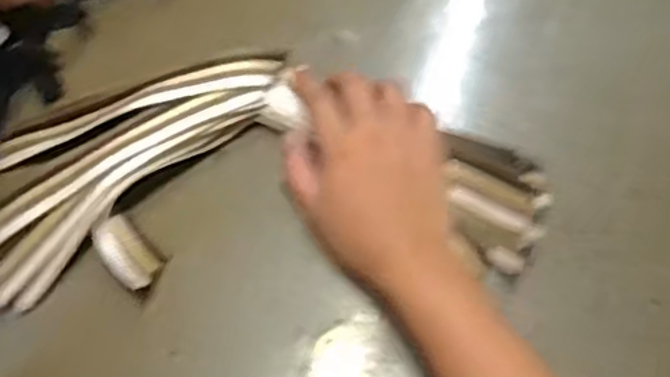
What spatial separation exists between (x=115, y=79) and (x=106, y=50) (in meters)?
0.024

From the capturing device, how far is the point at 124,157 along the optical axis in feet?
1.476

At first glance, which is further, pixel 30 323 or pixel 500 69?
pixel 500 69

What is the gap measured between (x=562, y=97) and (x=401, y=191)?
152 millimetres

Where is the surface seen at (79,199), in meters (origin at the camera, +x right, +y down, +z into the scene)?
(-0.145, 0.006, 0.440)

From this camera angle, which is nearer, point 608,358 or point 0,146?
point 608,358

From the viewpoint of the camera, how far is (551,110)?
19.56 inches

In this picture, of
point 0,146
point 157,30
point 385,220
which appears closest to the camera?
point 385,220

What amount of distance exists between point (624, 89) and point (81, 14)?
36.6cm

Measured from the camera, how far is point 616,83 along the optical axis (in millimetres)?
507

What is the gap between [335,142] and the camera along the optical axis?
43.7cm

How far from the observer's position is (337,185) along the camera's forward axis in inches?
16.82

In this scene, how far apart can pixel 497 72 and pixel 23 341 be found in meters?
0.330

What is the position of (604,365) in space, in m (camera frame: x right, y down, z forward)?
(0.147, 0.096, 0.411)

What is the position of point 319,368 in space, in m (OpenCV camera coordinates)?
(-0.008, 0.097, 0.415)

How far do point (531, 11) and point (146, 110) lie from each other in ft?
0.877

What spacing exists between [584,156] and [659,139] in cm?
5.2

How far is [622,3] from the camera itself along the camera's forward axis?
538 millimetres

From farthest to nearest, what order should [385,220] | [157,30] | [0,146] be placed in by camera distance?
[157,30]
[0,146]
[385,220]

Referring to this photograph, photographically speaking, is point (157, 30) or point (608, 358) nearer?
point (608, 358)

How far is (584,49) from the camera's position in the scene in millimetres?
517

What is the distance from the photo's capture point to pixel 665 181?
18.60 inches

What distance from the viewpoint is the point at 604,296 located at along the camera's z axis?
17.24 inches
